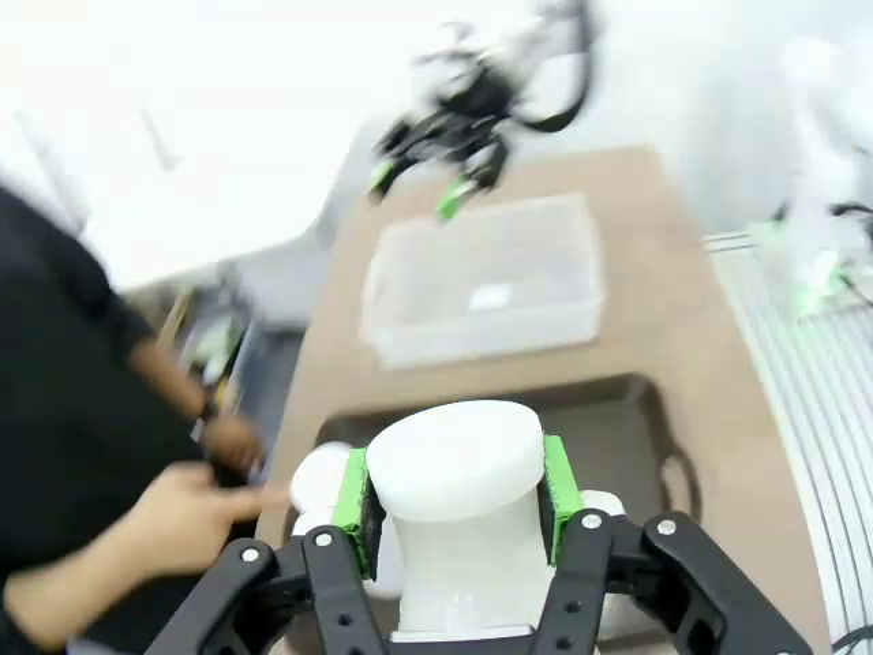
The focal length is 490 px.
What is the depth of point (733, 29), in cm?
120.9
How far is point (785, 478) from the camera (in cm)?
40.0
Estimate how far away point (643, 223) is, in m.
0.696
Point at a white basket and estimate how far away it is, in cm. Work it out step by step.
Position in the image: (501, 280)
Endpoints: (362, 299), (600, 265)
Size in the image = √((600 - 362)² + (299 - 265)²) = 240 px
True size ≈ 30.0 cm
Distance = focal length × true size / size in the image = 490 × 30.0 / 240 = 61.2 cm
